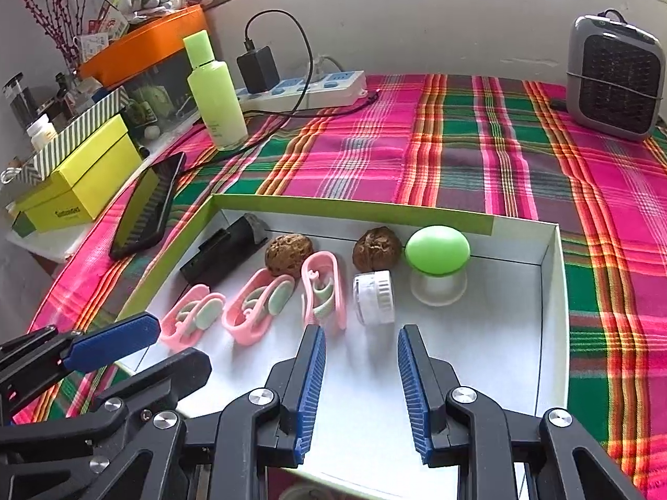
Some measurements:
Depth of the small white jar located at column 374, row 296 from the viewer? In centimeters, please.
15.7
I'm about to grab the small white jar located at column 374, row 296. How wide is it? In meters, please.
0.020
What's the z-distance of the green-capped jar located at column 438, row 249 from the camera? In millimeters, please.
160
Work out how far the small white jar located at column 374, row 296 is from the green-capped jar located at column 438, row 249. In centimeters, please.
4.0
